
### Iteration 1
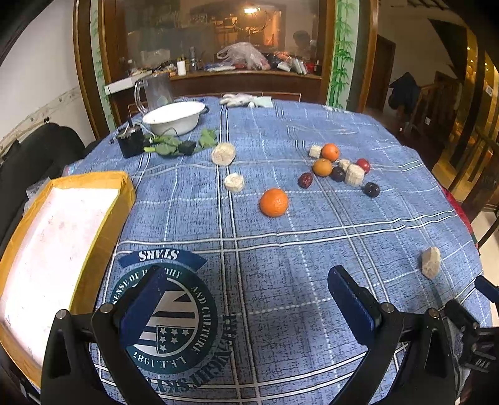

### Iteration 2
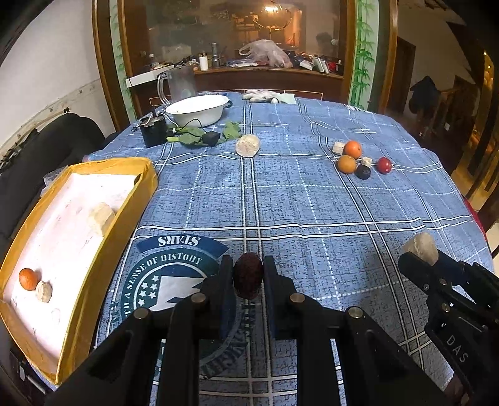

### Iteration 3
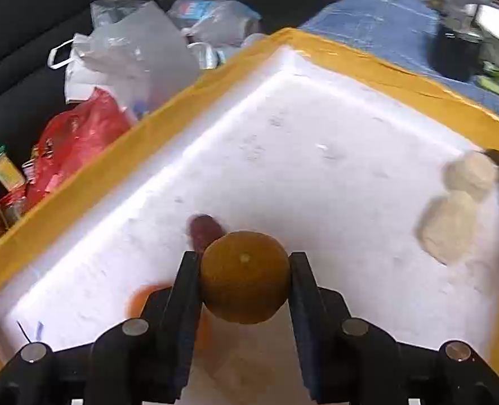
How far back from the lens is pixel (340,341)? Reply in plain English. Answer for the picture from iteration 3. Pixel (340,341) lies at roughly 7.7 centimetres from the camera.
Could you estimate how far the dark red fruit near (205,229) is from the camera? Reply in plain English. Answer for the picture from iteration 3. The camera's distance to the dark red fruit near (205,229) comes out to 17.6 centimetres.
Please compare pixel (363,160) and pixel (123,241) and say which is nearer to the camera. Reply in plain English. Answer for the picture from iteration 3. Depth-wise, of pixel (363,160) and pixel (123,241), the nearer is pixel (123,241).
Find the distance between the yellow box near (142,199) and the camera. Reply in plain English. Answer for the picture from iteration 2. Seen from the camera, the yellow box near (142,199) lies at a depth of 22.6 centimetres.
